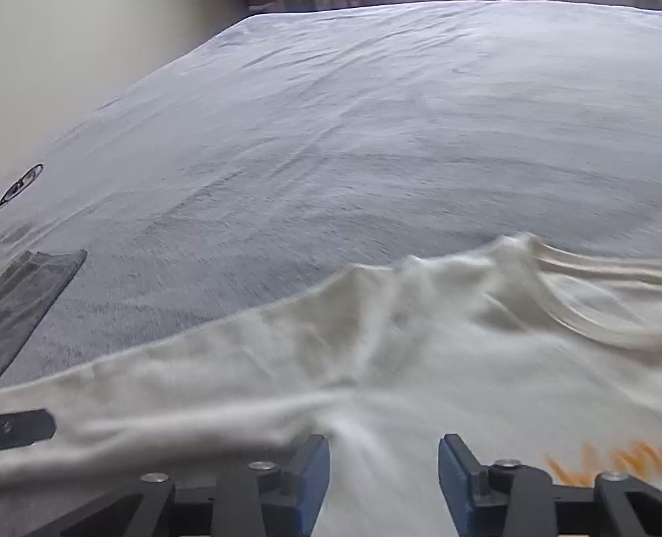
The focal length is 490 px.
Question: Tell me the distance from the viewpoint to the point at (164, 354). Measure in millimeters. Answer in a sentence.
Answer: The distance between the lens and the point at (164, 354) is 322 millimeters.

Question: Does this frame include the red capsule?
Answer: Nope.

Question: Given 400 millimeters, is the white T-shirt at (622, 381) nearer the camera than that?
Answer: Yep.

